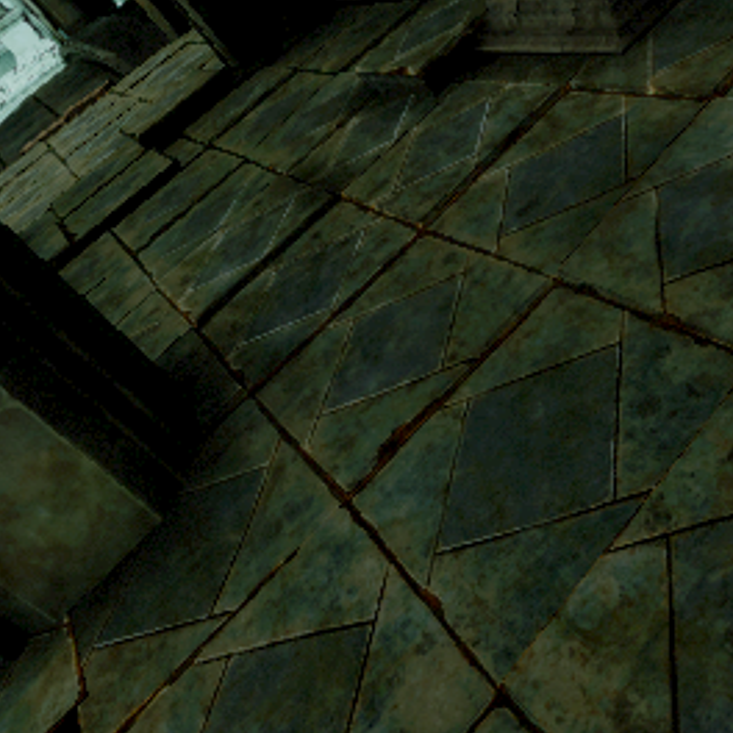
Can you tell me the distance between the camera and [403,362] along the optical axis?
8.81ft

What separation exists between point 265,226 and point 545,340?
2090 millimetres

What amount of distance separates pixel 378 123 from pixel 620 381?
8.49ft

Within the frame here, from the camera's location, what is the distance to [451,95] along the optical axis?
3857mm

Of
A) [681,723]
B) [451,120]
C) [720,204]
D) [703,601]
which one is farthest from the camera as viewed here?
[451,120]

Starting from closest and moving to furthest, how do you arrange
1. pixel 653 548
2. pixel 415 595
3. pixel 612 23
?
pixel 653 548, pixel 415 595, pixel 612 23

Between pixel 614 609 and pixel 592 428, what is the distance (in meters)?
0.47

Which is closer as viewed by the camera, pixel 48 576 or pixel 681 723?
pixel 681 723

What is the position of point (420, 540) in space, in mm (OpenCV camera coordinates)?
(142, 376, 2148)

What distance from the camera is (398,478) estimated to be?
93.0 inches

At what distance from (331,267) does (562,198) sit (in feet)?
3.34

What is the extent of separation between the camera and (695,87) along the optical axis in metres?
2.61

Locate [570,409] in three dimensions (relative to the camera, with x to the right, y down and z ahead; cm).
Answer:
(49, 9, 209)

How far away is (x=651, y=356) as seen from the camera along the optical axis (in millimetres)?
2021

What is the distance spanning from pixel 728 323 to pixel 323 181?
2580mm

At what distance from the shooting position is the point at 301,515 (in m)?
2.53

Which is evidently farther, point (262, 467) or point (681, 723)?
point (262, 467)

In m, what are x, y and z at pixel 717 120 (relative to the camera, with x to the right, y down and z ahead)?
(1.04, -0.72, 2.41)

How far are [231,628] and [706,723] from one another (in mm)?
1277

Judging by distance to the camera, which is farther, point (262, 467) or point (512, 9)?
point (512, 9)

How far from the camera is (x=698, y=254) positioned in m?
2.11

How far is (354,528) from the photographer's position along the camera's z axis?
233cm

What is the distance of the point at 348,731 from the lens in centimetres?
193
